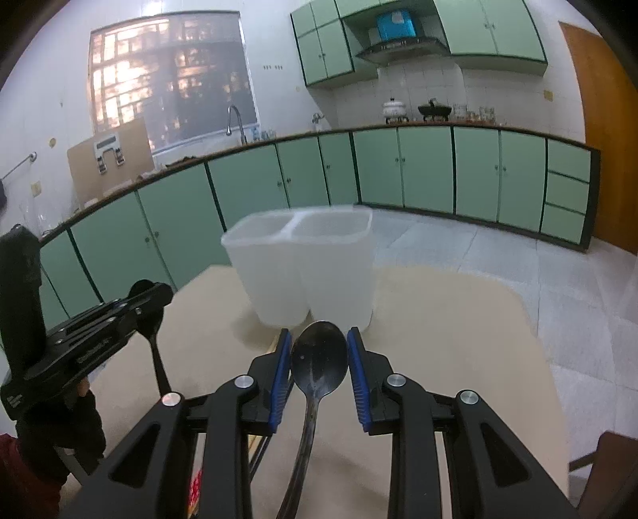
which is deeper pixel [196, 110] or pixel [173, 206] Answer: Pixel [196, 110]
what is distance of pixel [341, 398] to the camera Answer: 0.20 metres
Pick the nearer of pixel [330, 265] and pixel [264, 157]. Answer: Pixel [330, 265]
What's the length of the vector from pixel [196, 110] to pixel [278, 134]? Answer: 0.83 metres
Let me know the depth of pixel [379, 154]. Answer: 1.90 metres
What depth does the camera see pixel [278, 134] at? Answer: 2.04 metres
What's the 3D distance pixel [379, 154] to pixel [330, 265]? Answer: 2.04 metres
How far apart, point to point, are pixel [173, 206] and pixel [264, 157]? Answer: 0.65 metres
